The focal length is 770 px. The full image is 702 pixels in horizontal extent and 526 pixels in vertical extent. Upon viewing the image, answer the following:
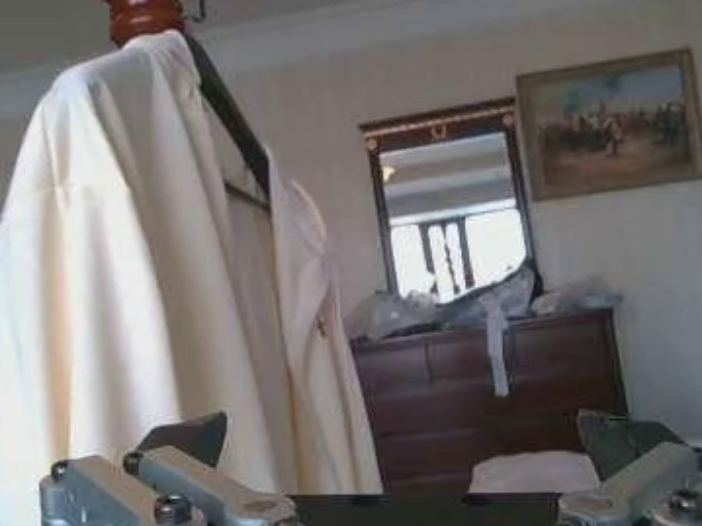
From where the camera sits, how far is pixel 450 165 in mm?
3665

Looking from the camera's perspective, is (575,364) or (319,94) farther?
(319,94)

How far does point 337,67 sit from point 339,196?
647 millimetres

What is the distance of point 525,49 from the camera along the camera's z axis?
3672 millimetres

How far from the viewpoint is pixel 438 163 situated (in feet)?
12.052

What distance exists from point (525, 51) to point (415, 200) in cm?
88.9

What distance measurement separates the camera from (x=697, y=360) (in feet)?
11.429

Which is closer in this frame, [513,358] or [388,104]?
[513,358]

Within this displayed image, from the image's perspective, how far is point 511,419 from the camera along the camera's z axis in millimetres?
3138

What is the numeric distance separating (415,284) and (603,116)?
1.187m

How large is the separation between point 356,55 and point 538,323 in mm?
1620

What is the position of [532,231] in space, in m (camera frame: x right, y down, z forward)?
(0.858, -0.148, 3.617)

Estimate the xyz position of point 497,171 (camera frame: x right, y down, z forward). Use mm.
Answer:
(696, -435, 3631)

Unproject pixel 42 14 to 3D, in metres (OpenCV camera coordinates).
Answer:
(-1.371, -1.104, 3.412)

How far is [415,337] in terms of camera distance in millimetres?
3217

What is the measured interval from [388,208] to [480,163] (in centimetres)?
48.6

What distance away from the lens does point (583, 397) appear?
3.097m

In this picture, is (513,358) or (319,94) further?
(319,94)

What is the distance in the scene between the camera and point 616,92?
3.585m

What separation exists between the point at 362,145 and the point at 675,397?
1.880 metres

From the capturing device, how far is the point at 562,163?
3617 millimetres
